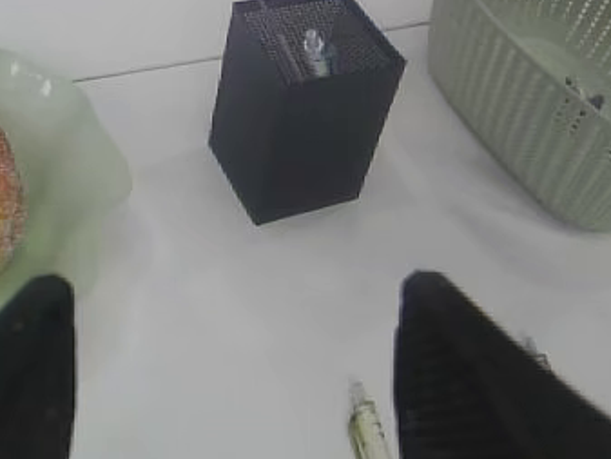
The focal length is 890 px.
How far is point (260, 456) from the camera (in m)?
0.412
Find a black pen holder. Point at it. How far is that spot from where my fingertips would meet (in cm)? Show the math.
Where the fingertips would meet: at (236, 336), depth ≈ 12.0 cm
Black pen holder: at (312, 73), depth ≈ 44.8 cm
Ahead = object depth - fingertip depth = 44.8 - 12.0 = 32.8 cm
Right of the fingertips ≈ 4.5 cm
Down from the fingertips ≈ -4.6 cm
Straight-line distance = √(ahead² + right² + down²) = √(32.8² + 4.5² + (-4.6)²) = 33.4 cm
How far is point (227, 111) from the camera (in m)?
0.517
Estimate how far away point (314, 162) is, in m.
0.492
